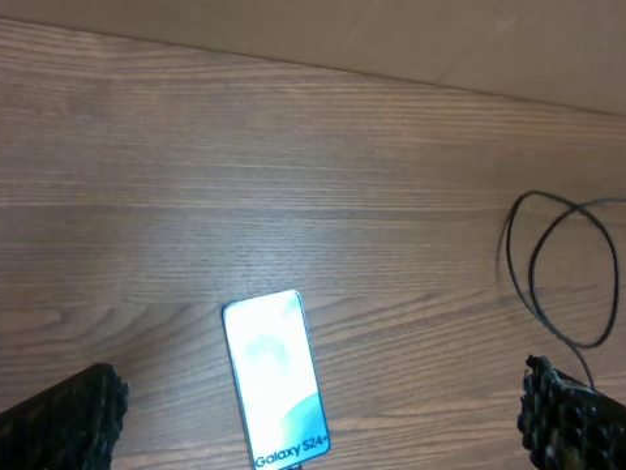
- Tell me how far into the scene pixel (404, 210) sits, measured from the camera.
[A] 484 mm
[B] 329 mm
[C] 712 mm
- A
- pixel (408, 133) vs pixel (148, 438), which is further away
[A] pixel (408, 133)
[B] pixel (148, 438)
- A
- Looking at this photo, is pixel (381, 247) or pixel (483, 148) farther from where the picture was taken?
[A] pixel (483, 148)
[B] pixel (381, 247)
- A
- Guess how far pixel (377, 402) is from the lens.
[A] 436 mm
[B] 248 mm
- A
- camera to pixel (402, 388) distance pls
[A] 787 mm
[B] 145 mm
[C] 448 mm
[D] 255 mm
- C
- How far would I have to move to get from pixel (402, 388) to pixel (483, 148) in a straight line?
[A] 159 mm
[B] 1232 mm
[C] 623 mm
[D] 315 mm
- D
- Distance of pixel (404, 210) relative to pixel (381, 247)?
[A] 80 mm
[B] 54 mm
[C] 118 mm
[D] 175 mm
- B
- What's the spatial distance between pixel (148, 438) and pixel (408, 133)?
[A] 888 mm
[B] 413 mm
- B
